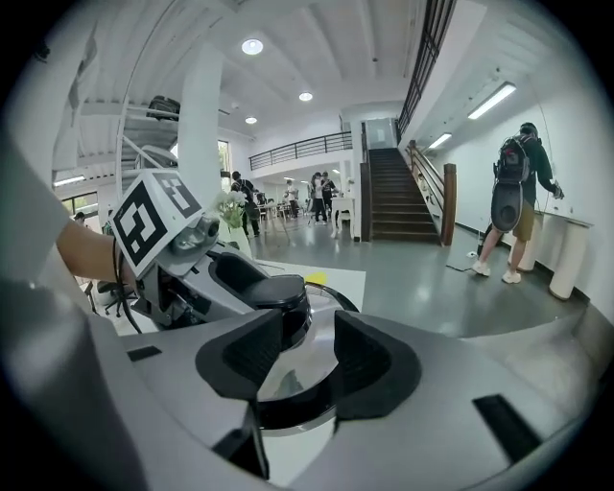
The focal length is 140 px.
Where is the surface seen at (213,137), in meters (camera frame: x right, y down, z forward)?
(-0.735, -0.793, 0.864)

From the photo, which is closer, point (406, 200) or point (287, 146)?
point (406, 200)

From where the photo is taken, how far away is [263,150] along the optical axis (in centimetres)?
666.3

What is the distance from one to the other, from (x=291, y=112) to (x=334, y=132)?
2.331 meters

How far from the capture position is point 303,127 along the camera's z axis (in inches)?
233.12

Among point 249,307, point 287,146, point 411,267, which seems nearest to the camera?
point 249,307

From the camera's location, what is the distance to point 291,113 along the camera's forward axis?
18.616 ft

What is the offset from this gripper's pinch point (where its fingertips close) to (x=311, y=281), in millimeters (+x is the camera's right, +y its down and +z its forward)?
(15, 80, 355)

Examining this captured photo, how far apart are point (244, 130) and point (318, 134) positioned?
385.3cm

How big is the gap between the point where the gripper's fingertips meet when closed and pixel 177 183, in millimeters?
175

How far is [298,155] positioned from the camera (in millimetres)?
6354

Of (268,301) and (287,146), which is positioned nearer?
(268,301)

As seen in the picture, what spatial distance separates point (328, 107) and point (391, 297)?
7.806 metres

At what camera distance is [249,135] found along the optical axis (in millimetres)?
6421

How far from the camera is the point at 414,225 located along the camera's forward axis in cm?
226.6

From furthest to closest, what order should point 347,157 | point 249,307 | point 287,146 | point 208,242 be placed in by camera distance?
point 287,146, point 347,157, point 208,242, point 249,307

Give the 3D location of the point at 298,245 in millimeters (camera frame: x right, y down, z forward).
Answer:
(-181, 101, 2616)

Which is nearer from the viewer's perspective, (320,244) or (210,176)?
(210,176)

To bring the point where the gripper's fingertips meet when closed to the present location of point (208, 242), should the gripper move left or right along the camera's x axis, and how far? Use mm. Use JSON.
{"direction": "left", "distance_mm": 110}

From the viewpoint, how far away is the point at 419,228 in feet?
7.216

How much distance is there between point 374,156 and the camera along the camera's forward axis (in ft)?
14.997

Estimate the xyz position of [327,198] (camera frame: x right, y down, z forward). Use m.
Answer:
(0.602, -1.333, 4.560)

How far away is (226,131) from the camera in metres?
5.579

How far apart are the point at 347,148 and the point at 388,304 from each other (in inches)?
254.24

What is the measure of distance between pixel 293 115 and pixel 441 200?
7267 millimetres

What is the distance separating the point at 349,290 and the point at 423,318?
0.831m

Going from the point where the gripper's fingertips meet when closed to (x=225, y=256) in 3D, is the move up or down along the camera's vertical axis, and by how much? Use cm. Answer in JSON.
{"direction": "up", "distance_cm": 3.2}
